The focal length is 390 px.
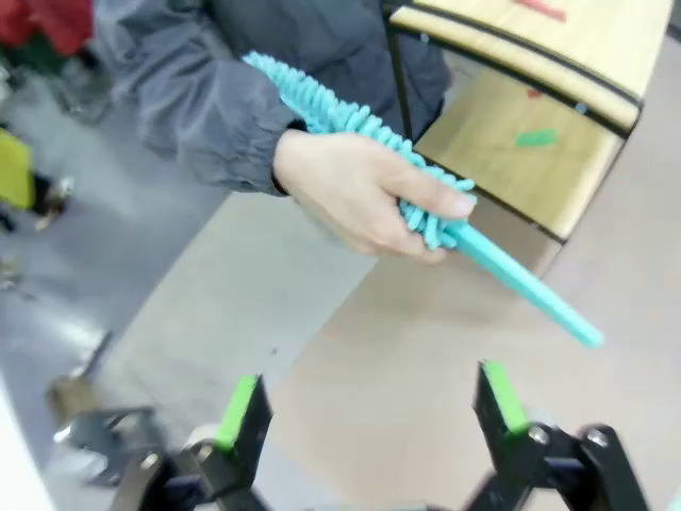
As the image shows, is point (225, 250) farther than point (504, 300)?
Yes

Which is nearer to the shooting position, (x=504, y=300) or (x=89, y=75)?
(x=504, y=300)

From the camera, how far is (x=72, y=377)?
1673 mm

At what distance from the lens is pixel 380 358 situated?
1.691 ft

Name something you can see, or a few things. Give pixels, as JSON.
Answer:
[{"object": "duster", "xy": [511, 273]}]

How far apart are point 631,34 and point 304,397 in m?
0.567

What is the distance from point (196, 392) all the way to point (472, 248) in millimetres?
1593

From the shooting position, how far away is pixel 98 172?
222.9cm

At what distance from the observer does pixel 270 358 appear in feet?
4.918

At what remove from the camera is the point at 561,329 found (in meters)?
0.462

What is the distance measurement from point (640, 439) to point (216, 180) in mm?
600

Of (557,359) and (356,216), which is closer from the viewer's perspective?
(356,216)

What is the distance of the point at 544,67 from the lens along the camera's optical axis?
0.216m

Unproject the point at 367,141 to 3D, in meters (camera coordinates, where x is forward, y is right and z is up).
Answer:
(0.241, 0.015, 0.078)

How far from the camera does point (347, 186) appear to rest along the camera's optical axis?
243mm

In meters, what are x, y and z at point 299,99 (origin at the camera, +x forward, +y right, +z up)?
(0.303, -0.037, 0.136)

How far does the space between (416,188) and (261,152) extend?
0.111 meters

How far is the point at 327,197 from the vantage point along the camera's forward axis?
253 millimetres
